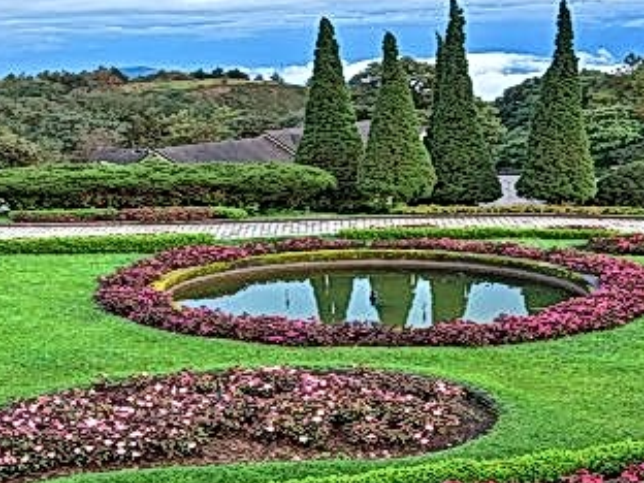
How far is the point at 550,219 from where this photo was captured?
73.0ft

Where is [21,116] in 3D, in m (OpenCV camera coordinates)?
(-11.77, -4.90, 48.30)

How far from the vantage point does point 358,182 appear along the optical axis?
25.4m

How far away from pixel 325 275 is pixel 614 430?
336 inches

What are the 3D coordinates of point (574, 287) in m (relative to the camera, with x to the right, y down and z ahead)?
(3.16, 0.59, 16.18)

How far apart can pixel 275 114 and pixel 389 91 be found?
104 ft

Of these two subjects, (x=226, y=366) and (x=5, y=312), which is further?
(x=5, y=312)

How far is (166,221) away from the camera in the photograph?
22.1 meters

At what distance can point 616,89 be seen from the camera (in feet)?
182

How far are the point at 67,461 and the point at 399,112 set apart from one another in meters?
17.1

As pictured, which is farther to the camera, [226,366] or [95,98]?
[95,98]

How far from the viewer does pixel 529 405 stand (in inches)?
400

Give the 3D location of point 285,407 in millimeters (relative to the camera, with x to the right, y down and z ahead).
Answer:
(-295, 1323, 9977)

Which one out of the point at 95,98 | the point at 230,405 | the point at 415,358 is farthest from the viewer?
the point at 95,98

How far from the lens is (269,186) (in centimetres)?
2451

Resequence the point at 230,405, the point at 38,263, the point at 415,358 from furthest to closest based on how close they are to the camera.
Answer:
the point at 38,263 → the point at 415,358 → the point at 230,405

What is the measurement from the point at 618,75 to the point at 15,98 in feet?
88.8

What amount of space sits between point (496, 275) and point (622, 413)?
294 inches

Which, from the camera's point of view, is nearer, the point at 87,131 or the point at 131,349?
the point at 131,349

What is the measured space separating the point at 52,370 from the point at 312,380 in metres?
2.47

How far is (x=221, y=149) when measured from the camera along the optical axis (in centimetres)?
3755

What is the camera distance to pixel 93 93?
58435 mm

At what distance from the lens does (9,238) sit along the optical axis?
19374 millimetres
